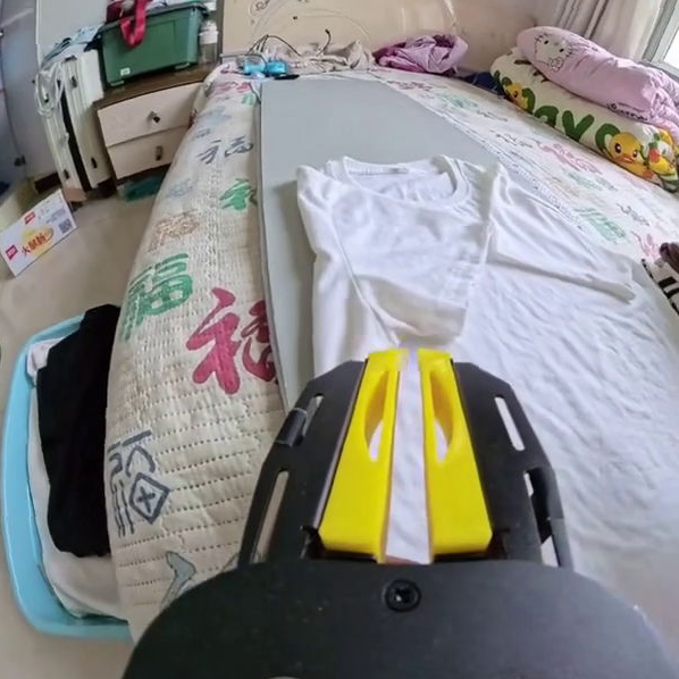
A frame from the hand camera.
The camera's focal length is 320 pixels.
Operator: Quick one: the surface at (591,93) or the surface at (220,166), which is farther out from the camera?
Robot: the surface at (591,93)
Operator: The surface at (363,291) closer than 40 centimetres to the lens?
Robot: yes
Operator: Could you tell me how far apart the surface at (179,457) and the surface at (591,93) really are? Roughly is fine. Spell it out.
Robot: one hundred sixty-three centimetres
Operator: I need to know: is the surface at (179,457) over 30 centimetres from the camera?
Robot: no
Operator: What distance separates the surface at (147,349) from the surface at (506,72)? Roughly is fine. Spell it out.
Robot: one hundred eighty-seven centimetres
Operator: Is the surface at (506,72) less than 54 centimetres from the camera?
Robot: no
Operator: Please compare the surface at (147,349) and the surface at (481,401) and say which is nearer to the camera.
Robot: the surface at (481,401)
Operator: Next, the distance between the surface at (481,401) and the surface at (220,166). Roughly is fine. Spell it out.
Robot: fifty-eight centimetres
